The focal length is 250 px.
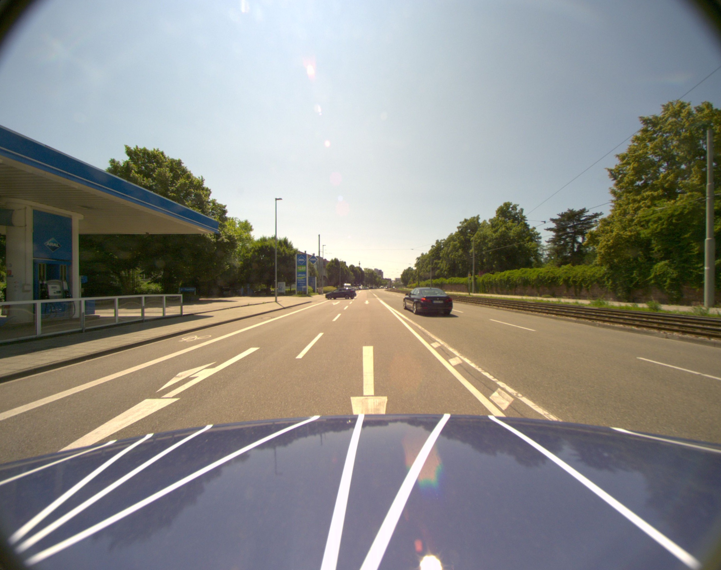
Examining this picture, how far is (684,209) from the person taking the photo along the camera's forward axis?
54.2ft

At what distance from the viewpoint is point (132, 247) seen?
81.4 ft

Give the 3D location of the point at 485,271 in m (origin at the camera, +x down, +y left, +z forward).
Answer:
(-3.01, -22.54, 46.11)

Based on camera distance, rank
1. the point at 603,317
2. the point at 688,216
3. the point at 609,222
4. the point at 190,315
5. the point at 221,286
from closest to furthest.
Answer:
1. the point at 603,317
2. the point at 190,315
3. the point at 688,216
4. the point at 609,222
5. the point at 221,286

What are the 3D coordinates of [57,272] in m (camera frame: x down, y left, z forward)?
(-0.61, 12.64, 10.50)

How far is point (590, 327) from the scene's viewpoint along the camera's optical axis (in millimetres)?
9347

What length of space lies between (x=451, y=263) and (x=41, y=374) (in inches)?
2691

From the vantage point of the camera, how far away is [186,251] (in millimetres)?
27194

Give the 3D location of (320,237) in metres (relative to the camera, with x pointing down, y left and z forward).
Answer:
(-9.09, 7.59, 46.18)

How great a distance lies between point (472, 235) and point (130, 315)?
57.1 metres

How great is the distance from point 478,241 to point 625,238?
87.6 feet

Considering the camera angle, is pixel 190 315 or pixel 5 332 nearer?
pixel 5 332

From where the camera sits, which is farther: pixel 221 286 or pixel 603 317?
pixel 221 286

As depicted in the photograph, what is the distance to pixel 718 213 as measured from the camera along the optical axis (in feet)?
51.8

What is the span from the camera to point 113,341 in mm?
7653

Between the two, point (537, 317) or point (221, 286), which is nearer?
point (537, 317)

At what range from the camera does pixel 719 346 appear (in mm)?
6179

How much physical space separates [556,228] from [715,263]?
41393 millimetres

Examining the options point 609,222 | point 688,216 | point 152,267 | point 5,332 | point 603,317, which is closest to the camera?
point 5,332

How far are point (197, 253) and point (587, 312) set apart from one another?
110 ft

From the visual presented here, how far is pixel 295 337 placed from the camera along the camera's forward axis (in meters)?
8.61

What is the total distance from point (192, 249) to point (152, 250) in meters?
4.13

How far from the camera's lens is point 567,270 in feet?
84.5
